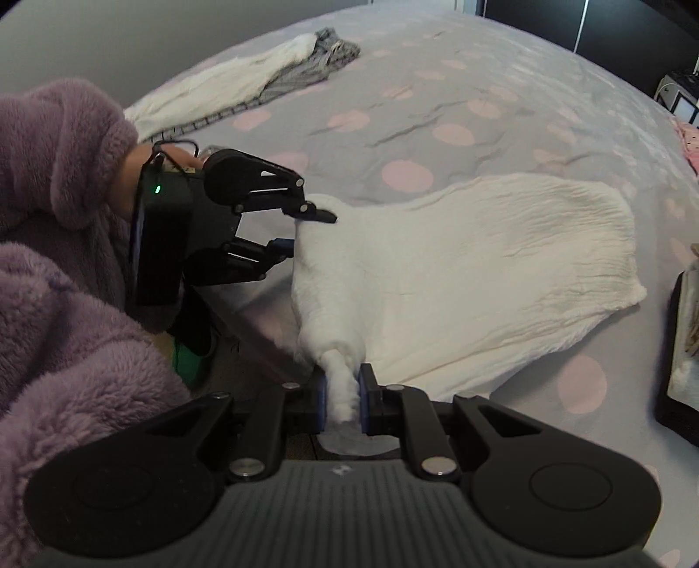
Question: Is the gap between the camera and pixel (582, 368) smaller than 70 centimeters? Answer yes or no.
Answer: yes

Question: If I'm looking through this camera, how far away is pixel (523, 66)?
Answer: 70.5 centimeters, roughly.

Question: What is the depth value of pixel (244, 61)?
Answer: It's roughly 58.3 centimeters from the lens.

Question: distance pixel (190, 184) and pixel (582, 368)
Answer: About 42.3 centimeters apart.

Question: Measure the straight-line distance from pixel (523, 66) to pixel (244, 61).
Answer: It's about 79.7 centimeters.

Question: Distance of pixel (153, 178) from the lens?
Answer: About 20.6 centimeters.

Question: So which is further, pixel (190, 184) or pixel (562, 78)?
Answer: The farther one is pixel (562, 78).

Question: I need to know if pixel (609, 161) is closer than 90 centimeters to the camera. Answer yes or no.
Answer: yes

